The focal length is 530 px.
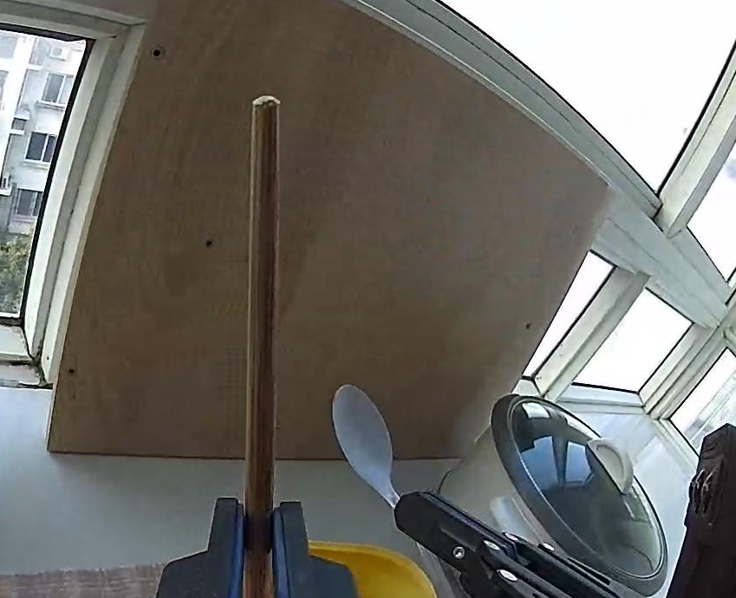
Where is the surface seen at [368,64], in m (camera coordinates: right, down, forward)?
(0.007, -0.178, 0.379)

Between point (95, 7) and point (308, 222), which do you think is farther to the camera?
point (308, 222)

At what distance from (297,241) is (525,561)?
0.292 metres

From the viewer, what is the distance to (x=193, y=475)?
0.444 metres

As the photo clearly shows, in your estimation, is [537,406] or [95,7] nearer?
[95,7]

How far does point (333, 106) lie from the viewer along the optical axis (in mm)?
380

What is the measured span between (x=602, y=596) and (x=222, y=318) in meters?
0.334

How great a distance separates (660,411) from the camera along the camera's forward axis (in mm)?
1486

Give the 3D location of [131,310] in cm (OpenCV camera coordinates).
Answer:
(-17.3, 0.6, 36.6)

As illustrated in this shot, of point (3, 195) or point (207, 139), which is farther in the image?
point (3, 195)

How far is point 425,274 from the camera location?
0.507 m

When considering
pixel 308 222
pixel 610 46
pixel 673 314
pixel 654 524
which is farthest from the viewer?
pixel 673 314

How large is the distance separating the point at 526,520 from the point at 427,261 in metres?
0.252

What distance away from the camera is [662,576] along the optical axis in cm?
44.3

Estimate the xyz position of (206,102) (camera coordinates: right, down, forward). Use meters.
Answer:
(-0.101, -0.135, 0.330)

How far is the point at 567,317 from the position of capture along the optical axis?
38.53 inches

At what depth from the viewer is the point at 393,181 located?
1.441ft

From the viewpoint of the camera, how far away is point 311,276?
1.439 feet

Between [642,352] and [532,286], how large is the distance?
93.9cm

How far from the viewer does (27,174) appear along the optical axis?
38.4 cm

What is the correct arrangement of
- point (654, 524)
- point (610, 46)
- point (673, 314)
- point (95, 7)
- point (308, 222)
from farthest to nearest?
1. point (673, 314)
2. point (610, 46)
3. point (654, 524)
4. point (308, 222)
5. point (95, 7)

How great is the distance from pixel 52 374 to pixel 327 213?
0.293m

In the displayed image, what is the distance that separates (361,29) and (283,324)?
0.816 feet
